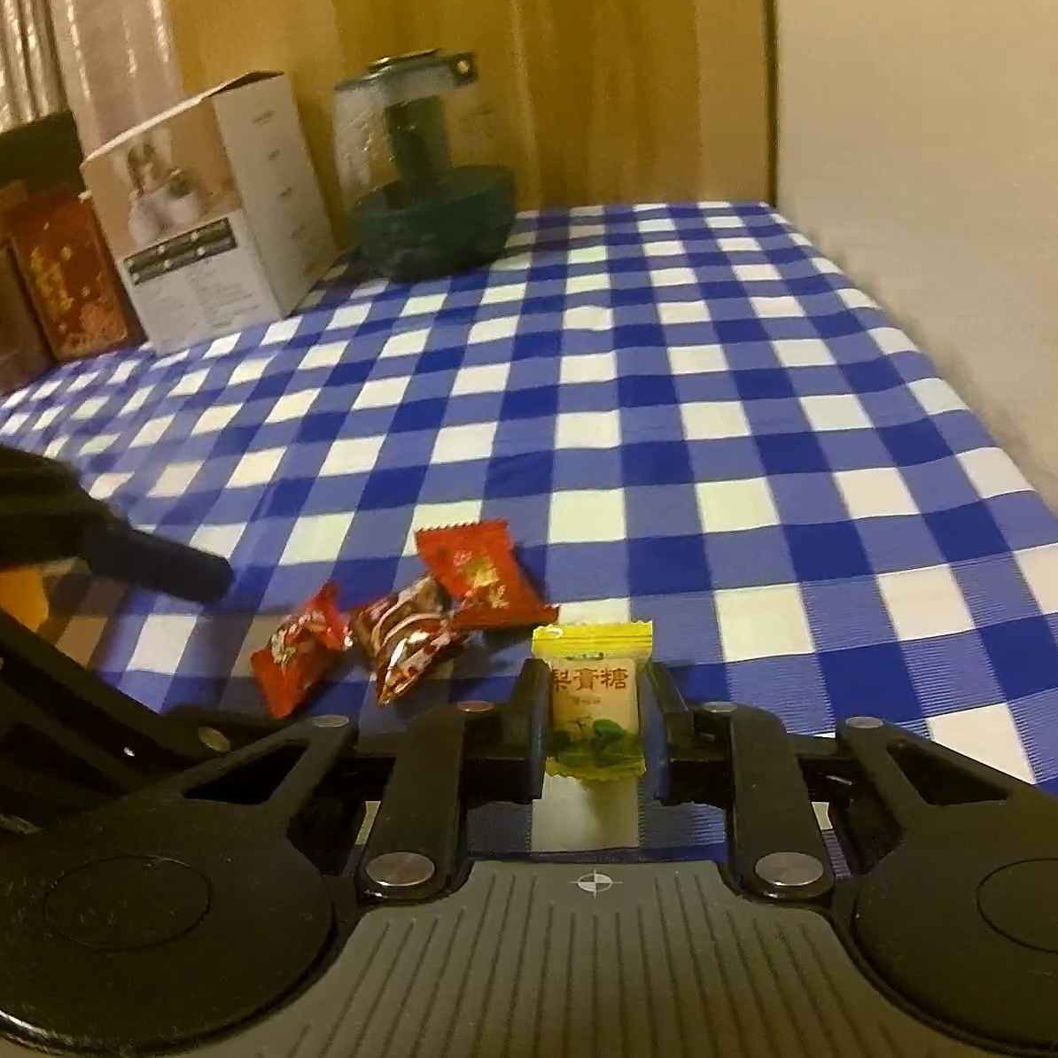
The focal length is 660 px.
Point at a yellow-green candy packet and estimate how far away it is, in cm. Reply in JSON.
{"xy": [596, 704], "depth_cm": 13.8}
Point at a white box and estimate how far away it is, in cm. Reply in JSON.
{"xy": [215, 217], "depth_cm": 37.3}
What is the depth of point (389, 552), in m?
0.239
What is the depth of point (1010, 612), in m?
0.184
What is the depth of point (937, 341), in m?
0.302
